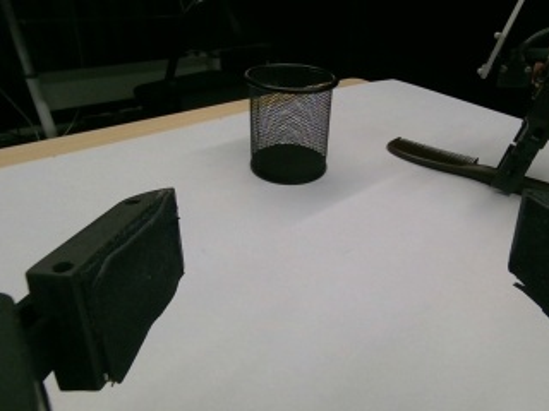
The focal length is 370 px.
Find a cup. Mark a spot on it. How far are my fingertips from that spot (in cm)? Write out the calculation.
Where the fingertips would meet: at (355, 212), depth ≈ 11.2 cm
Cup: at (294, 139), depth ≈ 35.1 cm
Ahead = object depth - fingertip depth = 35.1 - 11.2 = 23.9 cm
Right of the fingertips ≈ -3.6 cm
Down from the fingertips ≈ -6.4 cm
Total distance = √(ahead² + right² + down²) = √(23.9² + (-3.6)² + (-6.4)²) = 25.0 cm
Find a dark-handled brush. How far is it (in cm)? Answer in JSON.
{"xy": [436, 158], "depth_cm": 43.5}
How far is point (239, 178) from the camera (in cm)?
38.2
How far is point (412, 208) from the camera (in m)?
0.362
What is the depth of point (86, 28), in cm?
162.9
